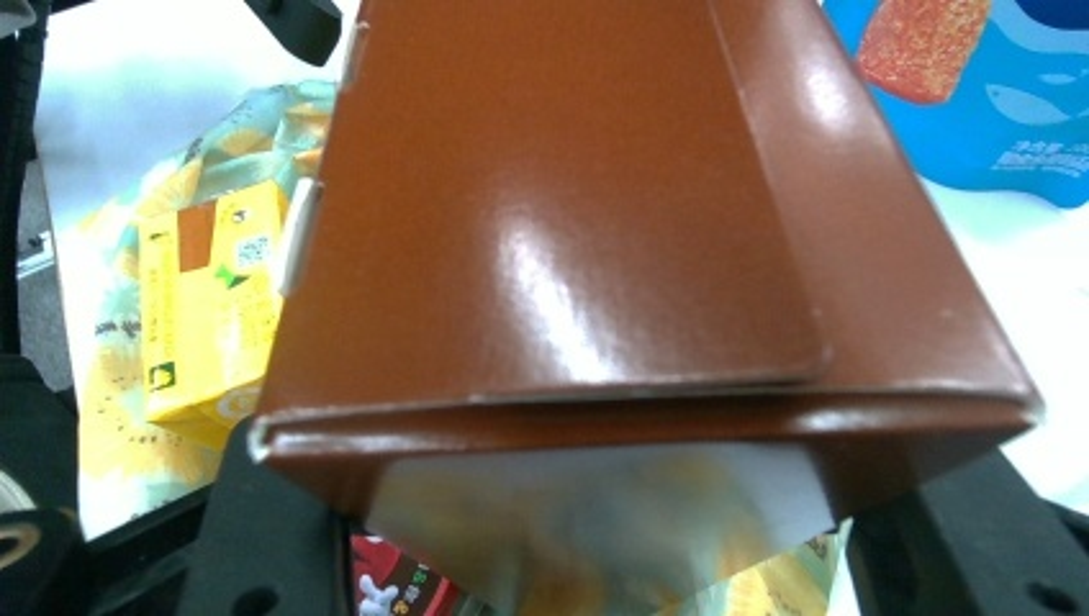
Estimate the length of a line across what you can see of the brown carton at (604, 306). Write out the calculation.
Real size ≈ 6.6 cm
Edges: (286, 306), (987, 306)
Size in the image = 987 - 286 = 701 px
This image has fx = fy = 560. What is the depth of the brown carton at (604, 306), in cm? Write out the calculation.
Distance = focal length × real size / size in the image = 560 × 6.6 / 701 = 5.3 cm
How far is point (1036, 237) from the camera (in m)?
0.260
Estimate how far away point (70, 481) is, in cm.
30.0
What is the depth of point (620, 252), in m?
0.054
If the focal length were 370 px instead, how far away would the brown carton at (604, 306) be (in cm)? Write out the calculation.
Distance = focal length × real size / size in the image = 370 × 6.6 / 701 = 3.5 cm
